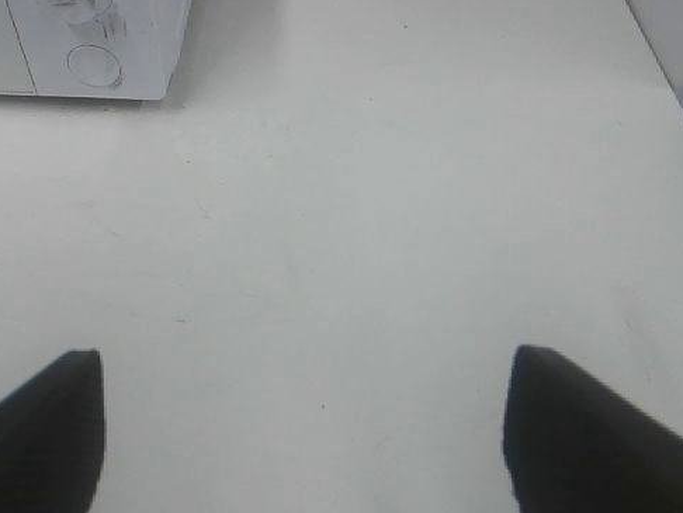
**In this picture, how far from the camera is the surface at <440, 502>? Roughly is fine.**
36 cm

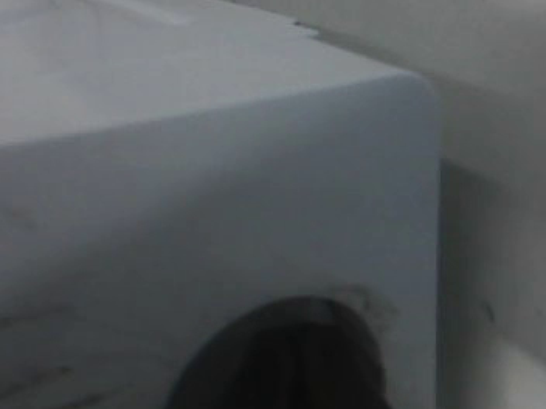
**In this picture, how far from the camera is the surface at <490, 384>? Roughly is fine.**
14 cm

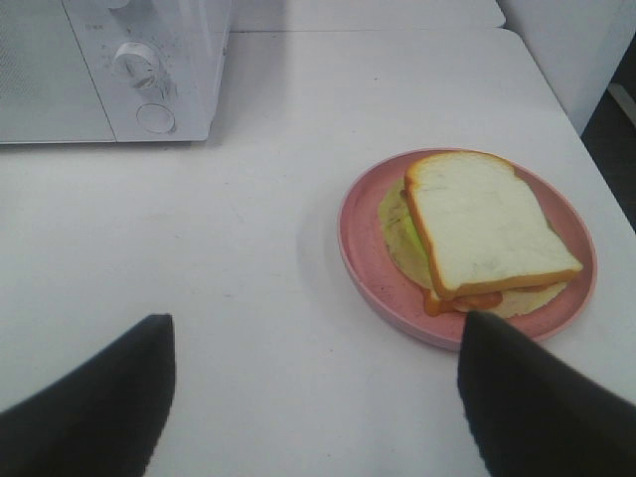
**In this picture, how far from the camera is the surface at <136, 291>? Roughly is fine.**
41 cm

